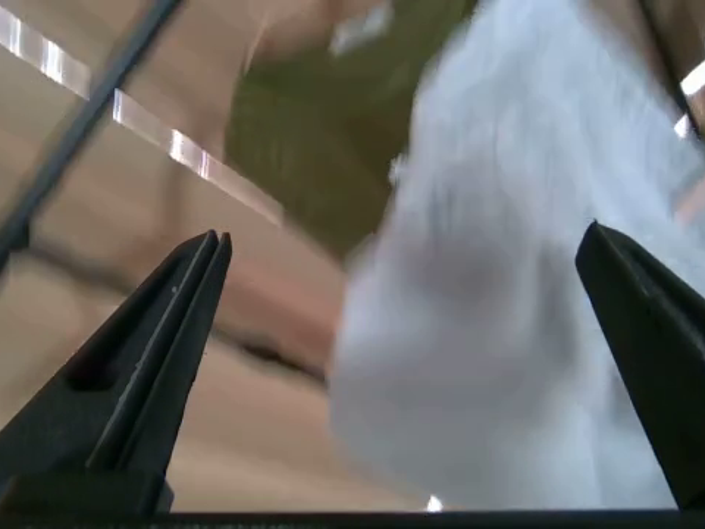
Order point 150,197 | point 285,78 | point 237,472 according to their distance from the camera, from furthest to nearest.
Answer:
point 237,472 > point 150,197 > point 285,78

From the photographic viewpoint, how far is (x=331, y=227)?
2.242 feet

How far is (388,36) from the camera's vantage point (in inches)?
17.63

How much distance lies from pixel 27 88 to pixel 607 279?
2.017 feet

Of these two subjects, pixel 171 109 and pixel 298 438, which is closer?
pixel 171 109

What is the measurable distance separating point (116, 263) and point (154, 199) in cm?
10.1

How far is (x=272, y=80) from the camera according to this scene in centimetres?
49.6

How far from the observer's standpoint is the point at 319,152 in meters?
0.570

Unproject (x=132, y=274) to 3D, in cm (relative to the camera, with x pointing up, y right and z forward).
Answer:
(-1.3, -30.6, 66.5)

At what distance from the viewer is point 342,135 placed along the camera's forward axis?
0.548m

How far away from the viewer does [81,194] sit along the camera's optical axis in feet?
2.034

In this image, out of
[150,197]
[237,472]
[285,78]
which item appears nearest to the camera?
[285,78]

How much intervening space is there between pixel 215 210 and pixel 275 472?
1.665 feet

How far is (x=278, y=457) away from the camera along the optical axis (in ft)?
2.925

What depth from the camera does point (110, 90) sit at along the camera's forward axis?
0.399 m

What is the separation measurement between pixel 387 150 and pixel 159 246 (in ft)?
1.195

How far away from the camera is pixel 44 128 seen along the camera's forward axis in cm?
55.5

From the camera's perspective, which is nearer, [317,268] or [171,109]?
[171,109]

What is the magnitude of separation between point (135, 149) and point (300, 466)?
0.654m

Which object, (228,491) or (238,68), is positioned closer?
(238,68)

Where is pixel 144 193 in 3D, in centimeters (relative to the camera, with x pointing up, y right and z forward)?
(9.5, -27.9, 64.2)

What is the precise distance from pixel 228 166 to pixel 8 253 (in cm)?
27.7

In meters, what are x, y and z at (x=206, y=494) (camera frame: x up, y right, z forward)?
(-0.419, -0.268, 0.867)
